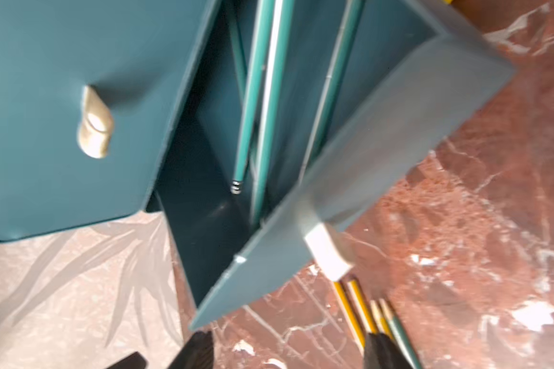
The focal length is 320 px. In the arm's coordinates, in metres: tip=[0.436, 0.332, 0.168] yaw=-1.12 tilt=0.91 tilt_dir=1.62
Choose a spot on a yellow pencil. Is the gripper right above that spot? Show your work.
Yellow pencil: at (356, 331)
Spot straight below the gripper: (487, 225)
Error right in the picture ≈ -0.086 m
Error up in the picture ≈ -0.108 m
Picture right, in the arm's axes = (cos(yaw), sin(yaw)) = (cos(-1.12), sin(-1.12)) = (0.436, -0.900)
Picture up, in the arm's axes = (-sin(yaw), cos(yaw)) = (0.900, 0.436)
Move = error right * picture right + error up * picture up = -0.086 * (0.436, -0.900) + (-0.108) * (0.900, 0.436) = (-0.135, 0.030) m
Goal = tip + move = (0.436, 0.332) + (-0.135, 0.030) = (0.301, 0.362) m
Length of the move = sqrt((-0.135)^2 + 0.030^2) = 0.138 m
Lined up (within 0.02 m)? 0.138 >= 0.02, so no
